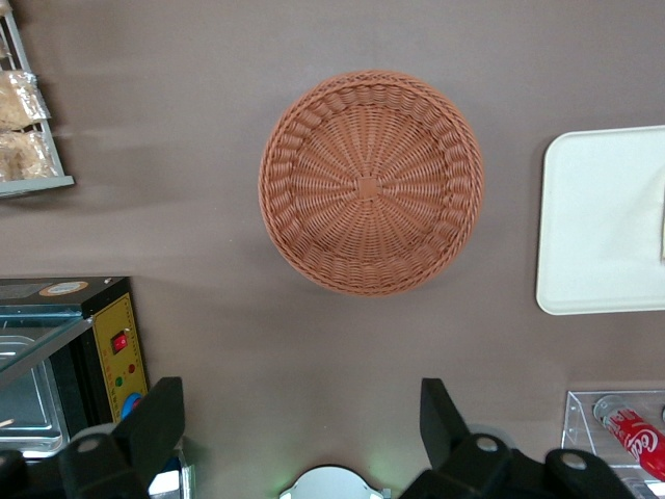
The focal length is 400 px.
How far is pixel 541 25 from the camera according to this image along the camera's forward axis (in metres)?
0.516

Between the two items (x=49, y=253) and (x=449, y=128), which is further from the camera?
(x=49, y=253)

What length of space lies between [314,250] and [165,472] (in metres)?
0.440

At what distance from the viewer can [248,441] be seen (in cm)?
70.7

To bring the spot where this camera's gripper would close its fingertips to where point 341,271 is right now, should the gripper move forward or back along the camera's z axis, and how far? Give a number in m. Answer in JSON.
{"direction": "forward", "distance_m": 0.419}

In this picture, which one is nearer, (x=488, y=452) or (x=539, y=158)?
(x=488, y=452)

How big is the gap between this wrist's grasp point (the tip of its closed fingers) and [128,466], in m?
0.073

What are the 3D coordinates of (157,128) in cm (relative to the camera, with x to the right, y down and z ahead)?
(-25.5, -18.1, 57.5)

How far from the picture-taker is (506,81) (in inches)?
21.07

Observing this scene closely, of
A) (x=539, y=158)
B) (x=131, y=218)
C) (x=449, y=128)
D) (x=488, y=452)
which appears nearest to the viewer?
(x=488, y=452)

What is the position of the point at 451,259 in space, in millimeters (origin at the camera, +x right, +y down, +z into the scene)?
(157, 6, 544)

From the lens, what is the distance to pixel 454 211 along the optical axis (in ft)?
1.806

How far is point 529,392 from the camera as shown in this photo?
654 millimetres

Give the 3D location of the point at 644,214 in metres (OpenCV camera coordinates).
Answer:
(0.441, -0.057, 0.571)

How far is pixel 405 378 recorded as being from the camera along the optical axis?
0.660m

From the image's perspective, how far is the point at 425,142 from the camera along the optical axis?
1.795 ft

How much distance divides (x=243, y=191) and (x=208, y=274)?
0.474 feet

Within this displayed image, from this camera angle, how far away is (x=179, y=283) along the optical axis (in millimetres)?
636

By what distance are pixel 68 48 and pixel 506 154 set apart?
2.047 feet

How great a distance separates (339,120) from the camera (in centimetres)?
54.3

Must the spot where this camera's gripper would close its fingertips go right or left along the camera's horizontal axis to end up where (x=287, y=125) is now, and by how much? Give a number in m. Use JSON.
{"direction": "left", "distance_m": 0.049}

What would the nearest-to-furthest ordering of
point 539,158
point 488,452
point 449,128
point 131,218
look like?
1. point 488,452
2. point 449,128
3. point 539,158
4. point 131,218

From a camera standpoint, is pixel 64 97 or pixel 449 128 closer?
pixel 449 128

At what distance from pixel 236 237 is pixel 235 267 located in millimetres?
48

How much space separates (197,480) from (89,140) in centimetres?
61.0

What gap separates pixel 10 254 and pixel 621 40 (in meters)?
0.933

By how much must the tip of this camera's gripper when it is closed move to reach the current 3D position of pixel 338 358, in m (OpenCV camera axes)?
(0.017, 0.115, 0.492)
